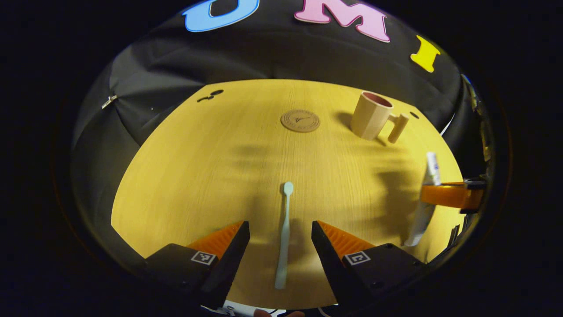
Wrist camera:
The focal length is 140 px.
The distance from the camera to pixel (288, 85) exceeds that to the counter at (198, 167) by 10.4 in.
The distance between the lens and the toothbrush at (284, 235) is 6.3 in.
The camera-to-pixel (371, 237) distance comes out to 6.0 in.
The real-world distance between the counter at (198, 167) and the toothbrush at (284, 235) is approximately 7.9 in.
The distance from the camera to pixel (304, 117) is 13.3 in.
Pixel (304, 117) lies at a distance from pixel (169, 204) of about 14.6 in.
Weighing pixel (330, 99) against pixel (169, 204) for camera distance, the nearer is pixel (169, 204).
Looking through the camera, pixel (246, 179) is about 8.7 in away.
